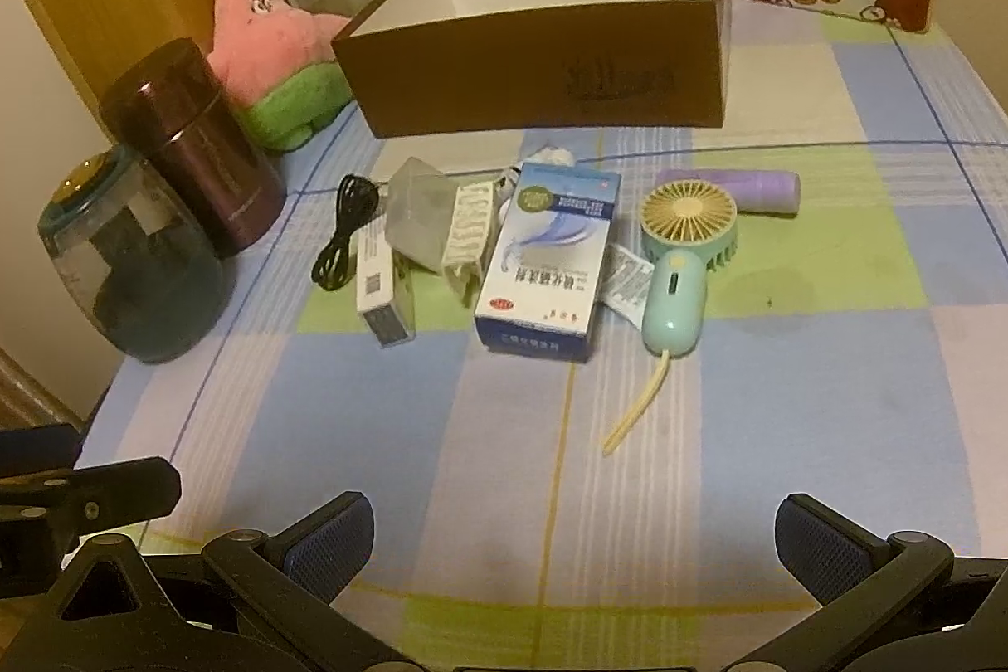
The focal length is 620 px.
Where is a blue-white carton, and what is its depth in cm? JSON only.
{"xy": [547, 266], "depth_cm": 35.2}
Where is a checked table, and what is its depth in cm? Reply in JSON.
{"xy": [825, 374], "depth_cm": 33.1}
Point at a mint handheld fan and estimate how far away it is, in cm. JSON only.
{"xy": [680, 266], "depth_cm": 35.8}
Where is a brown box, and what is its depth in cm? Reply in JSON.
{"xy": [543, 84], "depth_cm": 48.3}
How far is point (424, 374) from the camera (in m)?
0.385
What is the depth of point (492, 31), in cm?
44.5
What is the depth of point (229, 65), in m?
0.506
